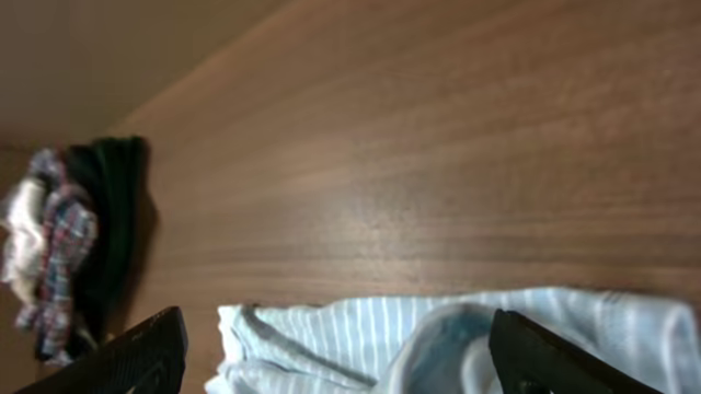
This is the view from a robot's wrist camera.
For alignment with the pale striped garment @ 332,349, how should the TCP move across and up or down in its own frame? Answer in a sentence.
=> The sideways and vertical offset from the gripper's axis to the pale striped garment @ 332,349 is 0.4 inches left and 4.6 inches down.
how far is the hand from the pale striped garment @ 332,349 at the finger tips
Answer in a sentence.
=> The distance from the fingertips to the pale striped garment @ 332,349 is 6.0 inches.
